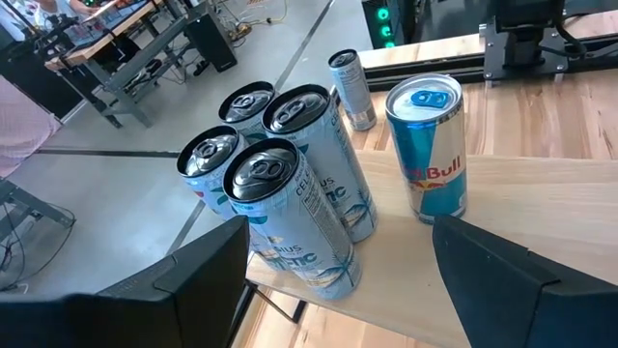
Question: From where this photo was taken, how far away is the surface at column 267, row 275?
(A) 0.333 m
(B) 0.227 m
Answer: A

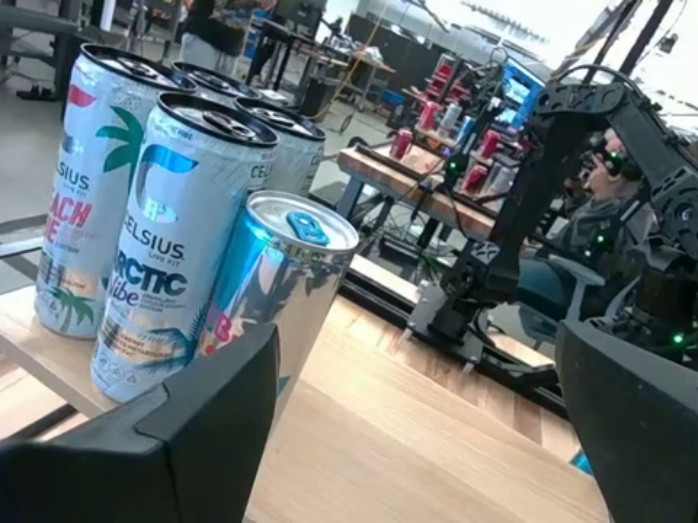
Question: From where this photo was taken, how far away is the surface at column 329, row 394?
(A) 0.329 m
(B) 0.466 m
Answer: A

